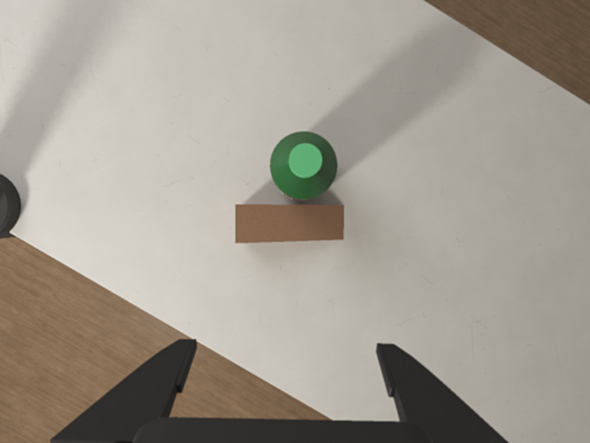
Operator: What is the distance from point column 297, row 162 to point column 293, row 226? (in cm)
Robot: 14
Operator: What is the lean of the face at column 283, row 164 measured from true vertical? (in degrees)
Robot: 37
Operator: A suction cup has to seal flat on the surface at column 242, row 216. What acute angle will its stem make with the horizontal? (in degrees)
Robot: 67
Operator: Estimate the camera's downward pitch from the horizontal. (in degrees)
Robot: 88
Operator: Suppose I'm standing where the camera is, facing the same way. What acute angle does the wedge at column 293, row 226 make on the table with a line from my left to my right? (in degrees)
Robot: 0
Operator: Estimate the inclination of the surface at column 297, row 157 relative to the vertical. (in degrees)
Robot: 90
